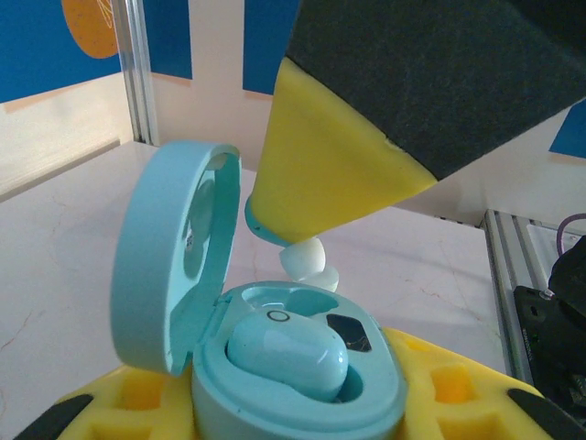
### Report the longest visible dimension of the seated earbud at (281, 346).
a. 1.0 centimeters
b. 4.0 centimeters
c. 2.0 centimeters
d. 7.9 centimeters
c

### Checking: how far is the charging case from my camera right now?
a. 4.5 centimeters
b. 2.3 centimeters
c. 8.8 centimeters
a

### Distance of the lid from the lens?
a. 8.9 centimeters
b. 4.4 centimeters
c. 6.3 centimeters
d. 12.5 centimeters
b

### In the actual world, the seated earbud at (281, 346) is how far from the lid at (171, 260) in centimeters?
2.5 centimeters

